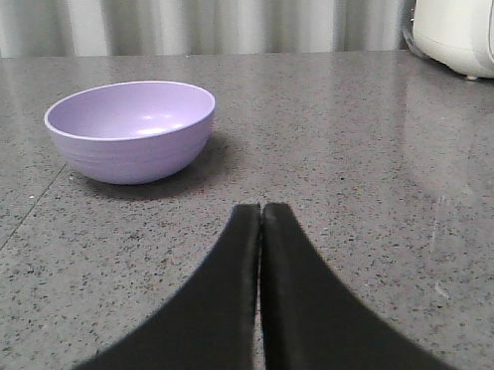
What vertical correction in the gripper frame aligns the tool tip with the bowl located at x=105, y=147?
Move 7.2 cm down.
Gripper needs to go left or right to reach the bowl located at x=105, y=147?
Left, no doubt.
